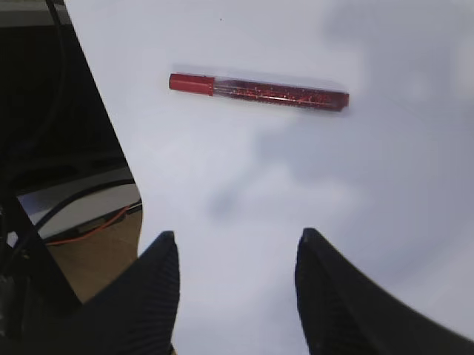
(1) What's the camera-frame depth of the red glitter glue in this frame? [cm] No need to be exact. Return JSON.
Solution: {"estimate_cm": 26}
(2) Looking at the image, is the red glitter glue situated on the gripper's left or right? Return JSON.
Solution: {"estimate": "right"}
